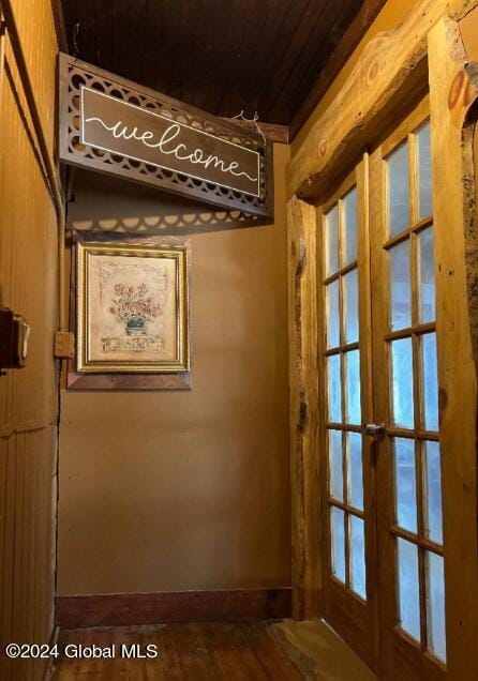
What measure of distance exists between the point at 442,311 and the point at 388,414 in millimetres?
558

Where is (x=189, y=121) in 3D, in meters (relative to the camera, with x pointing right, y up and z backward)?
(-0.21, 0.91, -2.48)

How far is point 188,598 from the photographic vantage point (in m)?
2.55

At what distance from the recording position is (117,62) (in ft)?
8.01

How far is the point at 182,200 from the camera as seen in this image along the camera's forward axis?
2738 mm

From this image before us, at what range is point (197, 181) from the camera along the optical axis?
8.11ft

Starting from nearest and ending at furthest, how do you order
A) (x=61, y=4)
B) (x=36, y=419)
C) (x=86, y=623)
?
(x=36, y=419), (x=61, y=4), (x=86, y=623)

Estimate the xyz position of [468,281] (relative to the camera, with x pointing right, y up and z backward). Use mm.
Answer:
(511, 132, -1331)

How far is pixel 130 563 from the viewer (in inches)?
99.8

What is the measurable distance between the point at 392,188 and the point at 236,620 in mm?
1871

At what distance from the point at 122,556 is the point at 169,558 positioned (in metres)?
0.20

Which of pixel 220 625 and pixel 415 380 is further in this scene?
pixel 220 625

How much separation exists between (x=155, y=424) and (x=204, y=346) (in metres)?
0.41

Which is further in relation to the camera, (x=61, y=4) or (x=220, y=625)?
(x=220, y=625)

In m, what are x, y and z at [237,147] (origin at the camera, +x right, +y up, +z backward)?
(-0.01, 0.85, -2.62)

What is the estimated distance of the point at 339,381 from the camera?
2.39 metres

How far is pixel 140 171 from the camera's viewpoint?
2291 mm

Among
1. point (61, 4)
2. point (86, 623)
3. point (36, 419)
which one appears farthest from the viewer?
point (86, 623)

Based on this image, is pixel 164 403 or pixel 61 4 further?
pixel 164 403

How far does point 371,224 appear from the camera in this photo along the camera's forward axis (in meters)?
2.05

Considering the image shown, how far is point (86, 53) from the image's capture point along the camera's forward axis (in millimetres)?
2393

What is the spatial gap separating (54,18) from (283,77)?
3.15 ft

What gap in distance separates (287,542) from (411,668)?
39.3 inches
